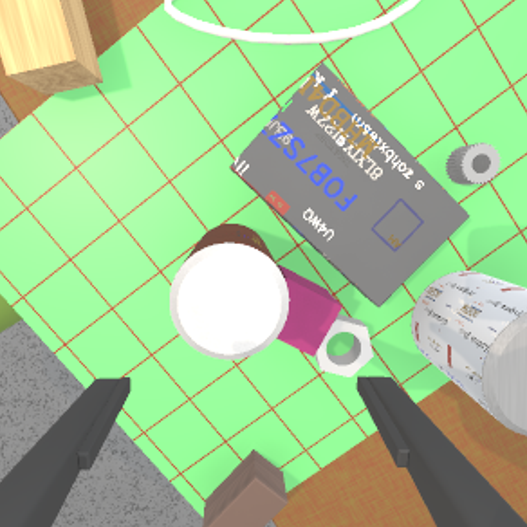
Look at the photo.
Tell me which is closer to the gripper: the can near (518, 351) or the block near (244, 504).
The can
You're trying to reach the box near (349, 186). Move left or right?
Right
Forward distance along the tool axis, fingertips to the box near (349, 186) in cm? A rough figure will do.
About 18 cm
